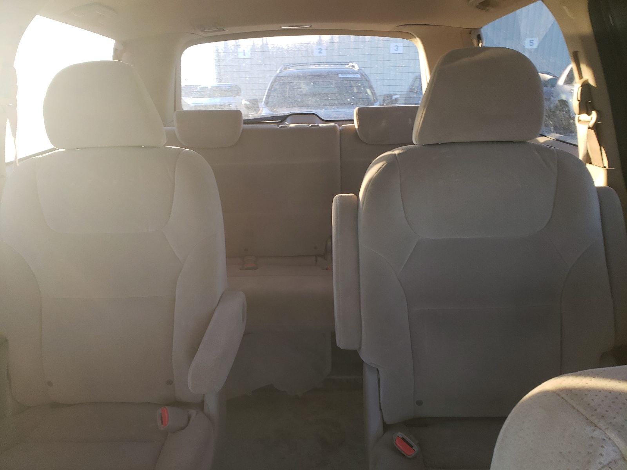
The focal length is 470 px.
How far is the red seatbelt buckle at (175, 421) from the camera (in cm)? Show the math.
Endpoints: (157, 419), (189, 419)
True size ~ 6.6 cm
Apparent size = 189 - 157 = 32 px
Distance from the camera = focal length * true size / apparent size = 470 * 6.6 / 32 = 96.9 cm
